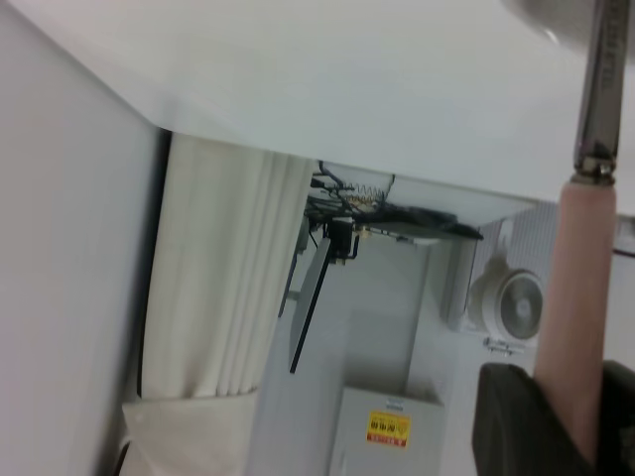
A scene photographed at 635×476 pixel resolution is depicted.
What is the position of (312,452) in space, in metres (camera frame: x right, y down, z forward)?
(0.000, 0.859, 2.484)

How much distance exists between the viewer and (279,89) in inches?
19.50

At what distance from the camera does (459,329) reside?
2509mm

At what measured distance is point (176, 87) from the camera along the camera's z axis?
0.560 metres

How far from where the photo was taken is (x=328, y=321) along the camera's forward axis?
8.038 feet

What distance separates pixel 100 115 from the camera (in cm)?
61.0

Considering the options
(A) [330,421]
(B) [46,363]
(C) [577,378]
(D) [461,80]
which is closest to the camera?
(C) [577,378]

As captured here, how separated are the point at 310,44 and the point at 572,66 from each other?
157mm

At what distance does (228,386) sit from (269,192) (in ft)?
0.852

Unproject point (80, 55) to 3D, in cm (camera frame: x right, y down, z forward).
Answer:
(-19.9, -16.2, 52.4)

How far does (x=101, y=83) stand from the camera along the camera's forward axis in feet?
1.974

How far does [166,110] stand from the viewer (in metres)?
0.660

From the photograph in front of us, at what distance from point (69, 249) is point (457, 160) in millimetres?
393

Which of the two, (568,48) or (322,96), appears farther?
(322,96)

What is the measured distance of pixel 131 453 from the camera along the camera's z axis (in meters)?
0.765

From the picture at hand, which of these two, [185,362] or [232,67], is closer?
[232,67]

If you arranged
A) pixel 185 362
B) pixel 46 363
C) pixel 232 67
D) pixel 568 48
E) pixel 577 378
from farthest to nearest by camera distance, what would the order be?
pixel 185 362 > pixel 46 363 > pixel 232 67 > pixel 568 48 > pixel 577 378

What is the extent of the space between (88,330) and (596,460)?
63.1 cm

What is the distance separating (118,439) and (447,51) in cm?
69.3

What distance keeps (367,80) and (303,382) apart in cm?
212.2

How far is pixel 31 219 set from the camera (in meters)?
0.515

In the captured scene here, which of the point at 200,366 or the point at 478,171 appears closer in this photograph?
the point at 478,171

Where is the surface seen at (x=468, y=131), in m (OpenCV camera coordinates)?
(0.130, -0.093, 0.505)
